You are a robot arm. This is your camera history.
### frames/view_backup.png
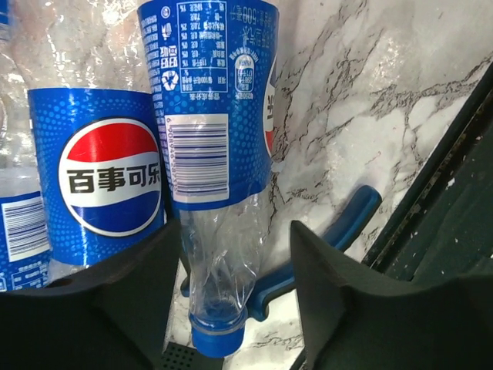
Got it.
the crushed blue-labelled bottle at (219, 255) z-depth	134 mm.
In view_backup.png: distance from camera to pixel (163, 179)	157 mm.
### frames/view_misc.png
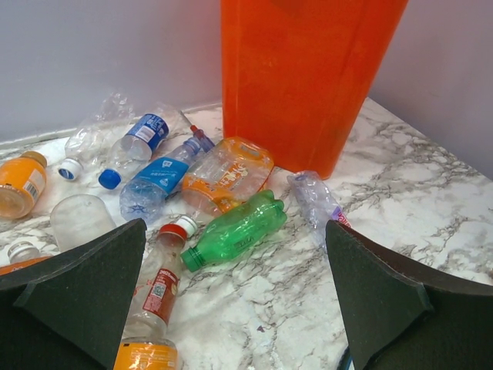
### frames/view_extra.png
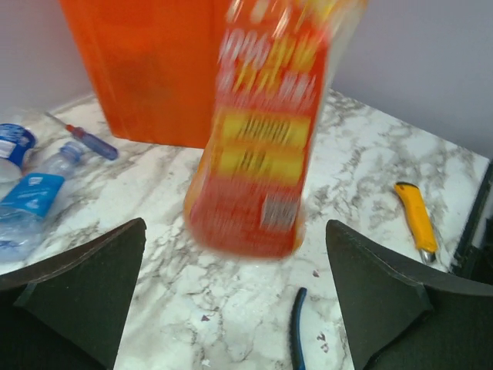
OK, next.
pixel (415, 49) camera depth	607 mm.
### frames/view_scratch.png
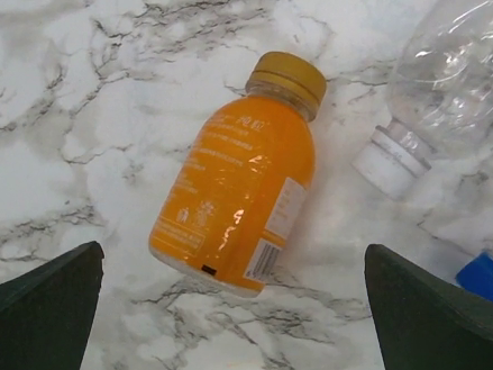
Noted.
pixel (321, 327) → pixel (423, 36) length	154 mm.
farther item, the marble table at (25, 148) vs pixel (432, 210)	The marble table at (25, 148).
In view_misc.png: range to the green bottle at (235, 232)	408 mm.
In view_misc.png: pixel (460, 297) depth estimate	55 mm.
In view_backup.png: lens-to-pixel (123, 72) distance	161 mm.
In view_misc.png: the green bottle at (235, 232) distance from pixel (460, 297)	359 mm.
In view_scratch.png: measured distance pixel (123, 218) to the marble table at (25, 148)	99 mm.
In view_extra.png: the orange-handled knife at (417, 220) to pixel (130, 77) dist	483 mm.
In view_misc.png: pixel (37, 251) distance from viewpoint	377 mm.
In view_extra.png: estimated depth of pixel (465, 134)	635 mm.
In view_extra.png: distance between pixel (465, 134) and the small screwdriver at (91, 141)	741 mm.
